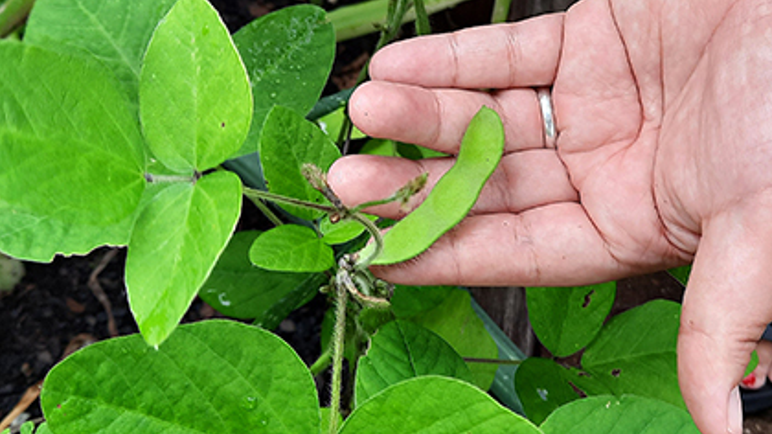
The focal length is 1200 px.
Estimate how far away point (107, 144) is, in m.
0.339
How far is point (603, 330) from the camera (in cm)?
50.8
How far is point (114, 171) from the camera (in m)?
0.340
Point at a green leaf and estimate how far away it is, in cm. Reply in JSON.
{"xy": [10, 125], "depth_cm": 31.4}
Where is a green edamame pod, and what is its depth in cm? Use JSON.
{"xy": [449, 192], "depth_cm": 38.7}
